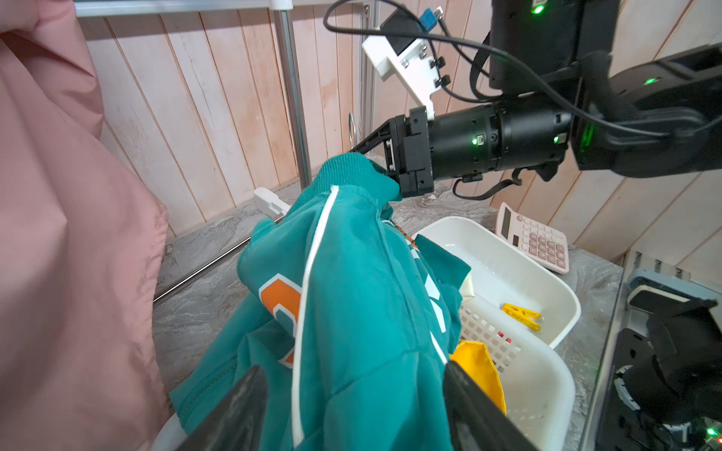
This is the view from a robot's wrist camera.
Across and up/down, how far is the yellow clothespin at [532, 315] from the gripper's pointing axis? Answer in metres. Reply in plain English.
The alignment correction needed for the yellow clothespin at [532, 315] in the gripper frame is 0.293 m to the right and 0.216 m down.
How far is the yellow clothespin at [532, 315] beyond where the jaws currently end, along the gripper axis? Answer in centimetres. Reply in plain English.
The remaining forward travel before the fingers are even with the yellow clothespin at [532, 315] is 24.9 cm.
